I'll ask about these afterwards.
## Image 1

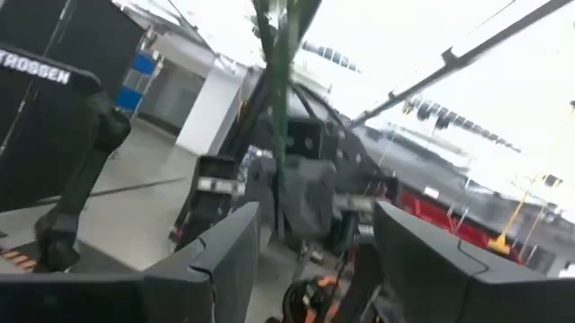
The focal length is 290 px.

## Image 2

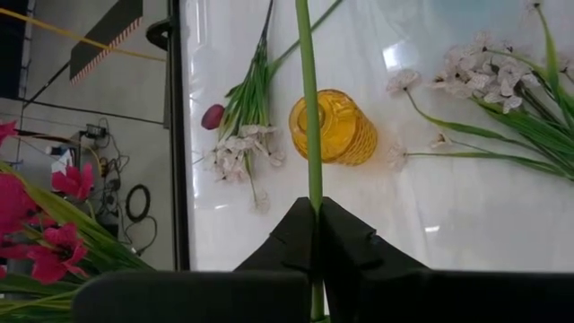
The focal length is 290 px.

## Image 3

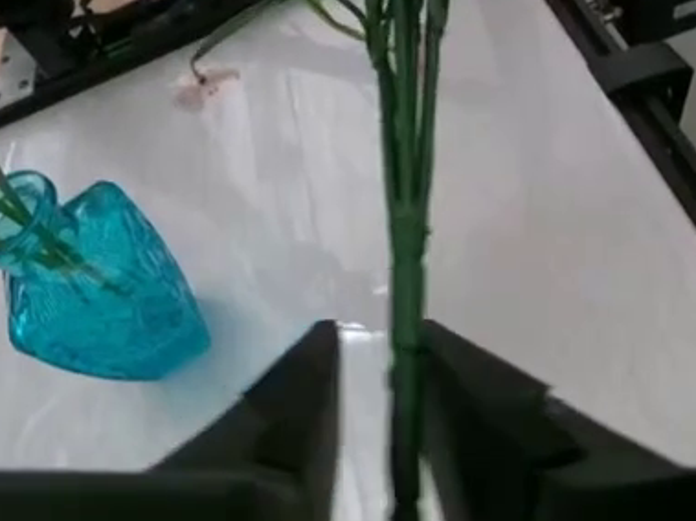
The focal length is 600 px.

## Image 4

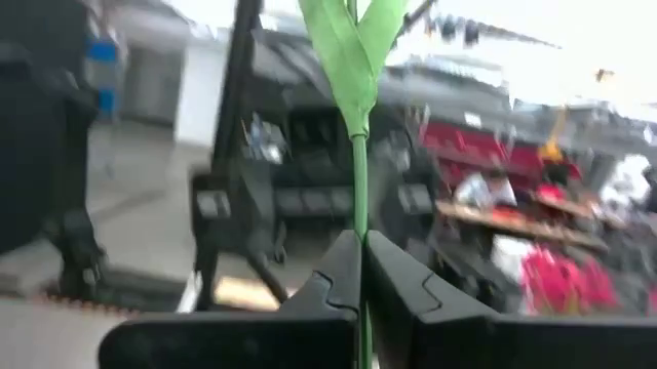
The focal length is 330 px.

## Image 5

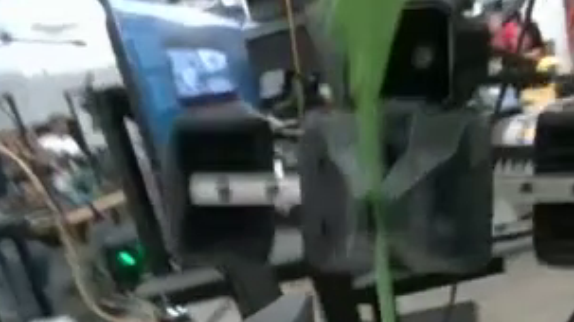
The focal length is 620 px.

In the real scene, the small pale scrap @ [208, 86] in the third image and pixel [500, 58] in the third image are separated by 0.2 m, point to point.
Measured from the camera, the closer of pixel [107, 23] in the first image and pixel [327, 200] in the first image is pixel [327, 200] in the first image.
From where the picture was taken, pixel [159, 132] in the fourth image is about 4.8 m away.
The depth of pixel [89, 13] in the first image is 2.0 m.
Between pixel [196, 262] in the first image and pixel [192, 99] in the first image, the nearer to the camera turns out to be pixel [196, 262] in the first image.
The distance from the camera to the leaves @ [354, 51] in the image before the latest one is 0.1 m.
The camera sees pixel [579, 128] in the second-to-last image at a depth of 4.3 m.
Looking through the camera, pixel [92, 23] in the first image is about 2.1 m away.
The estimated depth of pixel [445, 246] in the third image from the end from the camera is 0.3 m.
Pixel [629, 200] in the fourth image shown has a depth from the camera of 3.0 m.
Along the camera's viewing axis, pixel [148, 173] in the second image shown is 2.2 m out.
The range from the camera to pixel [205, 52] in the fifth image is 1.5 m.
